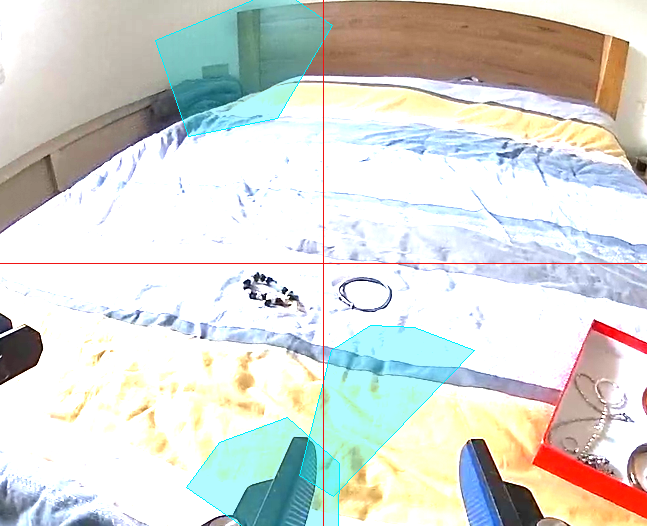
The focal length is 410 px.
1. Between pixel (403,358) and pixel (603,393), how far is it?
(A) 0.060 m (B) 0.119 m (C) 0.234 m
(C)
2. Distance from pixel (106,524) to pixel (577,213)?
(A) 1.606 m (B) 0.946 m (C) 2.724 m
(B)
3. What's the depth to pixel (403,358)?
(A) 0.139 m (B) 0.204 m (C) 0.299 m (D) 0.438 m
(D)
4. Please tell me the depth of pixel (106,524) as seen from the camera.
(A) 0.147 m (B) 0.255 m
(B)
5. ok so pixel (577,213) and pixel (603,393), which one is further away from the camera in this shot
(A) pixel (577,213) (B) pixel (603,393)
(A)
